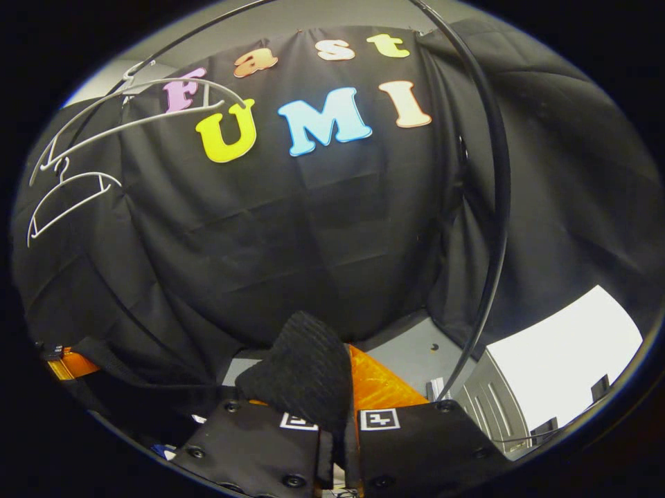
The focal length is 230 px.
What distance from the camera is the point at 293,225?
109.2cm

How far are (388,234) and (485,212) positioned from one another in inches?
18.90

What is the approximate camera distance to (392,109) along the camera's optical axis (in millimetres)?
798

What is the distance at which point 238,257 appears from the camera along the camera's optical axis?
1.142 meters

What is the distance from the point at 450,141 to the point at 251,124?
0.952m

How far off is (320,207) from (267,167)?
1.151 feet

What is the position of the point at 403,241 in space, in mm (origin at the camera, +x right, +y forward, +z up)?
(350, 1058, 42)

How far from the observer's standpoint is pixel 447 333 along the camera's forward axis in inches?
40.42

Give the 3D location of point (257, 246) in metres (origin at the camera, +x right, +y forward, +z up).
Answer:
(-0.396, 1.126, 0.016)

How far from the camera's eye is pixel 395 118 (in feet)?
2.697

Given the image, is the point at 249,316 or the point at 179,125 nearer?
the point at 179,125

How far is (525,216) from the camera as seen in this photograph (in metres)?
0.599

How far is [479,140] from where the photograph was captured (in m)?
0.677

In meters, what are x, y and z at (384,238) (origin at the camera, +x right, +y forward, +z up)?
(0.255, 1.078, 0.057)

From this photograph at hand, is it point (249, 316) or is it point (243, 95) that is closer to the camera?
point (243, 95)

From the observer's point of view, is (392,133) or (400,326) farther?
(400,326)

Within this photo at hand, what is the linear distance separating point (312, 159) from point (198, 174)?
24.55 inches

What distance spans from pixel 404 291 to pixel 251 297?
0.908m

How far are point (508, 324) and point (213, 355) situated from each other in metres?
1.871

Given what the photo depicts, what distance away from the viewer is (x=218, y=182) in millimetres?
990

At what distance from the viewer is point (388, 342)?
44.93 inches
